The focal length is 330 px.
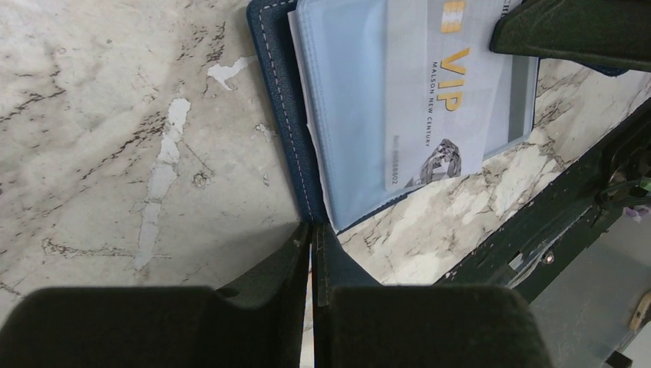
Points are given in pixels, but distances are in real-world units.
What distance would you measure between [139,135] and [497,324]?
111mm

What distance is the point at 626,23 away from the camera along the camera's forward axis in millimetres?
123

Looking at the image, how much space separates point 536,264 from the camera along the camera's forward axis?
29.3cm

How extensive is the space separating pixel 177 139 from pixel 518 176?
0.221 m

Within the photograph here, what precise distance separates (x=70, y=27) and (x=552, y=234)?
0.347 meters

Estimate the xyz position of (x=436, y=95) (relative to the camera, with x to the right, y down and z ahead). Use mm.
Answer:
(48, -42, 149)

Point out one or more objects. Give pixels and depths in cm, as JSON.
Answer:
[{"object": "white-and-grey marbled tabletop", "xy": [115, 115], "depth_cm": 10.1}, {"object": "pale grey credit card", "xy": [442, 107], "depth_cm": 15.3}]

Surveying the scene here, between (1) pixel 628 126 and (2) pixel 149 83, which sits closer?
(2) pixel 149 83

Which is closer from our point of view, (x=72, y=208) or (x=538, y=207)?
(x=72, y=208)

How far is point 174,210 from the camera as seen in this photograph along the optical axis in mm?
120

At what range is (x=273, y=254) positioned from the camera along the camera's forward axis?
0.103m

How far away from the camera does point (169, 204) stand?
118mm

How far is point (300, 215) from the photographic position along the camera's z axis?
14.9 centimetres

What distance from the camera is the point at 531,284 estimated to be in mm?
303

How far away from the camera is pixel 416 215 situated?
0.624 feet

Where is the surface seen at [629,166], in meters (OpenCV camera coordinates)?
(0.279, -0.020, 0.306)

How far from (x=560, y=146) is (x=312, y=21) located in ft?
0.752

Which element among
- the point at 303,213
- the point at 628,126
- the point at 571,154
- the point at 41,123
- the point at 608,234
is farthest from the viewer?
the point at 608,234
